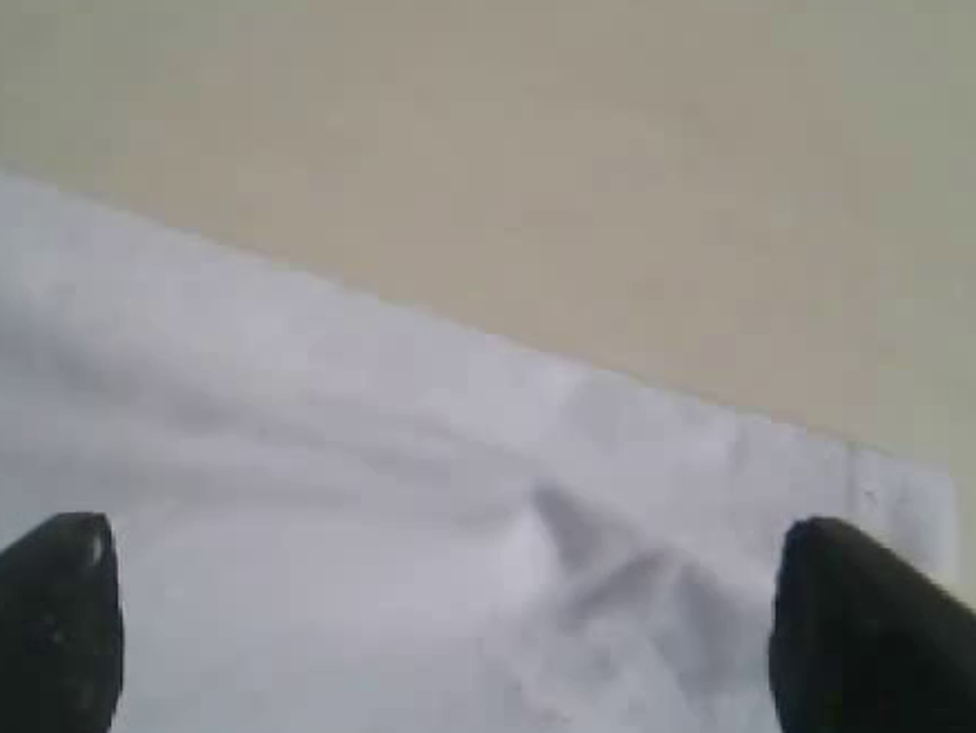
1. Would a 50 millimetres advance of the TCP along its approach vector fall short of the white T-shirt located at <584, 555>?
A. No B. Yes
B.
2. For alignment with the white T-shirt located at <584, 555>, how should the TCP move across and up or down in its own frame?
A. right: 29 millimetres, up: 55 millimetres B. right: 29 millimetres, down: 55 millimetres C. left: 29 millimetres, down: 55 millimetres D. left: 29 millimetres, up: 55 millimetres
B.
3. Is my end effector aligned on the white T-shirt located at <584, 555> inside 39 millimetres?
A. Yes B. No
B.
